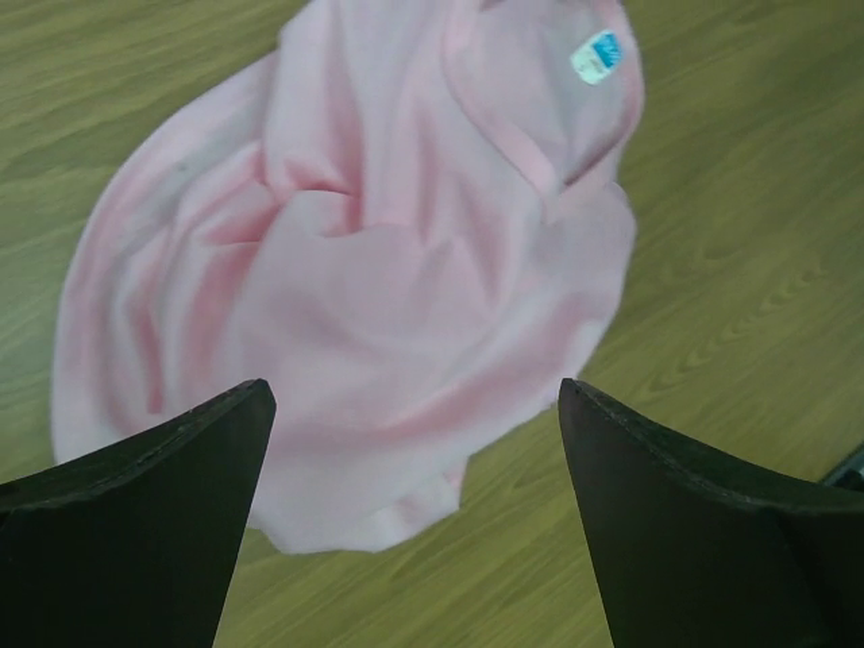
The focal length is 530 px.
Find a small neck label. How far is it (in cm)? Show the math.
Location: (596, 60)
Edges: (579, 74), (617, 41)
Size in the image = √((617 − 579)² + (74 − 41)²) = 50 px
Physical size ≈ 3.0 cm
Depth = focal length × physical size ÷ size in the image = 530 × 3.0 ÷ 50 = 31.8 cm
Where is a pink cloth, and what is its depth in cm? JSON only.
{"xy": [382, 226], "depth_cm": 24.3}
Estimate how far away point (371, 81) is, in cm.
24.7
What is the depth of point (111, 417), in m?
0.256
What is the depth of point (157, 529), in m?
0.088
